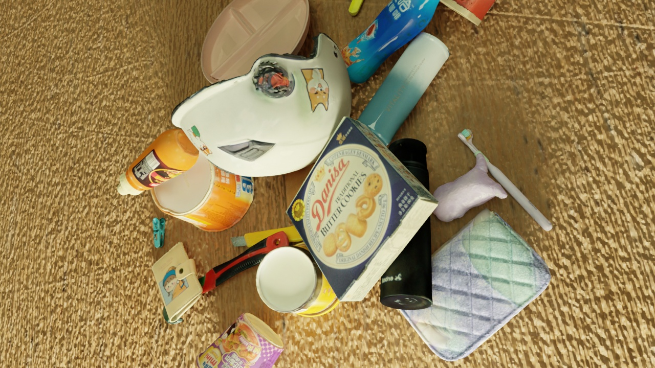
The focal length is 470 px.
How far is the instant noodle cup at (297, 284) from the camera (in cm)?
70.9
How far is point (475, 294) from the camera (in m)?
0.616
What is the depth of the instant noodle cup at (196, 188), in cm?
79.4
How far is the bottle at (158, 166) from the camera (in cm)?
72.7
